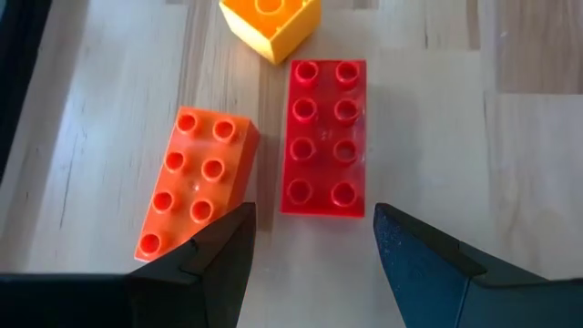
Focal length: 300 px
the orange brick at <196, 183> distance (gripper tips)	2 inches
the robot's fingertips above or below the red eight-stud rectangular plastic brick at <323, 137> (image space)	Below
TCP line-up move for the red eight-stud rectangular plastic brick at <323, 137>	Right: 0 inches; up: 1 inch
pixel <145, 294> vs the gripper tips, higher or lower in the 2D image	Lower
